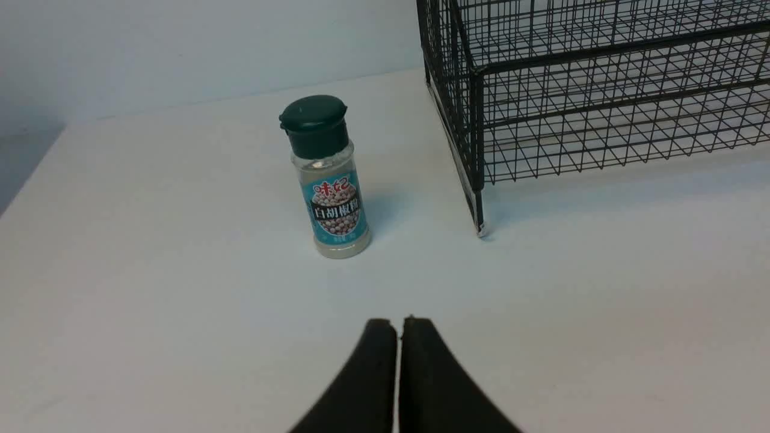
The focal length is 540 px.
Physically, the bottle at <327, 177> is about 106 millimetres in length.
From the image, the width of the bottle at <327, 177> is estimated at 36 millimetres.
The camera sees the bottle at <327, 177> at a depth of 321 millimetres.
